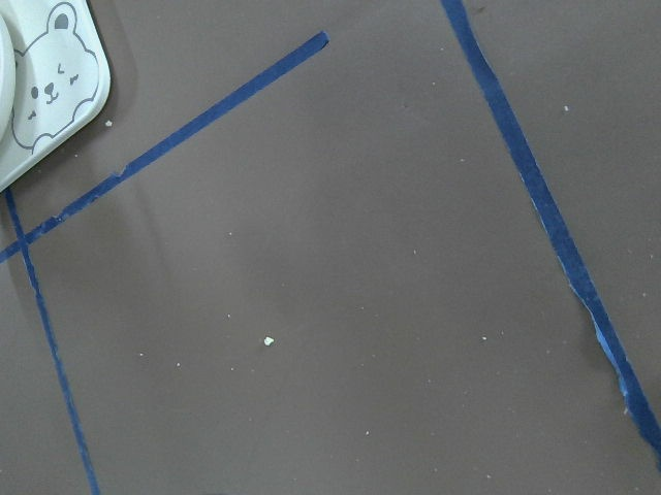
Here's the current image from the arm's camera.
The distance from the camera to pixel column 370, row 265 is 288 millimeters.
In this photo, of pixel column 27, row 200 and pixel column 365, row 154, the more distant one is pixel column 27, row 200.
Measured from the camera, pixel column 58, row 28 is 392 millimeters away.
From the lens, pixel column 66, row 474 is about 404 millimeters away.
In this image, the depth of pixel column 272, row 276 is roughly 316 millimeters.
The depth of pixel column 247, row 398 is 326 millimeters.
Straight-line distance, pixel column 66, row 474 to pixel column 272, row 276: 269 millimeters.
